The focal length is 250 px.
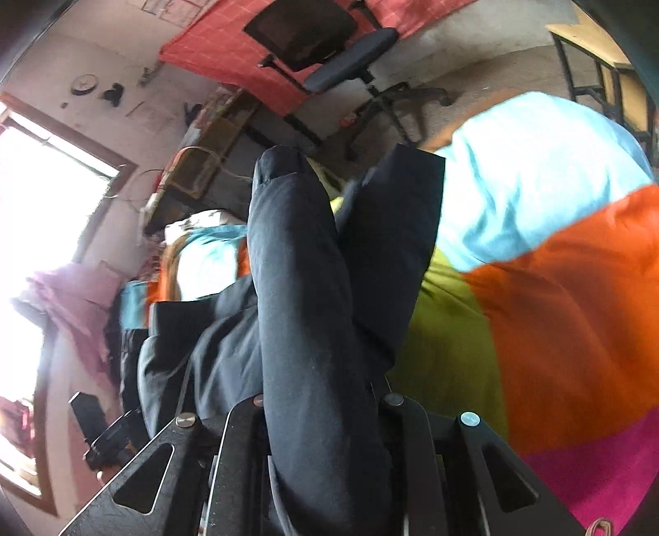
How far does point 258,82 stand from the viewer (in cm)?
112.0

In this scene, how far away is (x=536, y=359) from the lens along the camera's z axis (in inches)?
5.25

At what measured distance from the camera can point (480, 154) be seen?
8.75 inches

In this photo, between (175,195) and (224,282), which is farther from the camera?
(175,195)

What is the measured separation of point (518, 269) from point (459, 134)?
18.9 cm

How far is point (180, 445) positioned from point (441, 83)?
170.1 cm

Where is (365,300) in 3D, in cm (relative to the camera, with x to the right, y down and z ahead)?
(1.8, 0.6, 11.5)

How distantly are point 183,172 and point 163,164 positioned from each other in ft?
1.60

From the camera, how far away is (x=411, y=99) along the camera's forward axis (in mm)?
1117

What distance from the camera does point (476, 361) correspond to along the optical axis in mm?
159

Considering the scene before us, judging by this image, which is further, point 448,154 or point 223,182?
point 223,182

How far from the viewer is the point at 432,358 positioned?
0.18 m

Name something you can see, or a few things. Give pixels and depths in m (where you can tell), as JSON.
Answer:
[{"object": "wooden table", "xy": [601, 62]}, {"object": "jacket", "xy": [304, 313], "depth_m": 0.080}, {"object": "bright window", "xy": [37, 198]}, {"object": "cover", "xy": [555, 297]}]

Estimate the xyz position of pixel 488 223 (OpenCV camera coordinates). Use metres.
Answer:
(0.163, -0.063, 0.211)

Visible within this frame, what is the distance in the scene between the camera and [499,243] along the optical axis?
0.20 m

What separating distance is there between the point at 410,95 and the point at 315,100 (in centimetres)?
65.4

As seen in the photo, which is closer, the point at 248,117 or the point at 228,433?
the point at 228,433

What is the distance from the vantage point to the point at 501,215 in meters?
0.21
